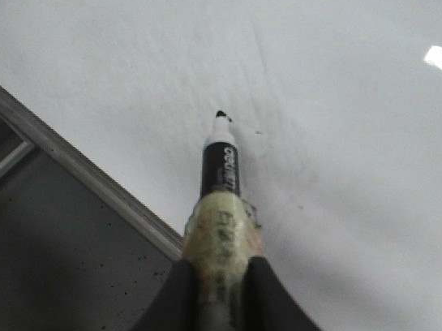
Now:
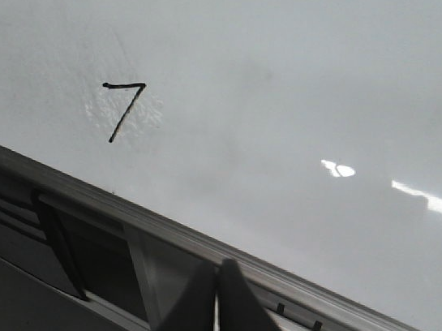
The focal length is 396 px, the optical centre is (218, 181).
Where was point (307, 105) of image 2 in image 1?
out of view
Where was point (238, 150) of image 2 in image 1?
[440, 298]
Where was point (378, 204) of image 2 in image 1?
out of view
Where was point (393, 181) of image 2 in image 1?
out of view
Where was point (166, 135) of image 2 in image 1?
[312, 224]
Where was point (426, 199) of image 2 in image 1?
out of view
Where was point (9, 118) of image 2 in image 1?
[81, 114]
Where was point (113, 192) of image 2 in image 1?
hidden
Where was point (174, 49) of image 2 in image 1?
[365, 97]
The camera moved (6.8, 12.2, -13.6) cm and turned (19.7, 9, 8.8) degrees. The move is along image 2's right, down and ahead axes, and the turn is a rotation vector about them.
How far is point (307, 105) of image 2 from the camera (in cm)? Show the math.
Match in image 1: out of view, so can't triangulate
Estimated depth ≈ 28.1 cm
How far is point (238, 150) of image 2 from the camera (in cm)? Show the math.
Match in image 1: (440, 298)
Lens distortion: small
With the camera's turn undone = (440, 298) rotated by (-19.7, -9, -8.8) degrees = (418, 415)
Parallax in y = 415 - 150 = 265 px
Pixels from centre = 415 - 181 = 234 px
Depth = (focal length · move down - pixels from centre · move ahead) / parallax = (396 · 12.2 - 234 · (-13.6)) / 265 = (4831.2 - (-3182.4)) / 265 = 8013.6 / 265 = 30.2 cm
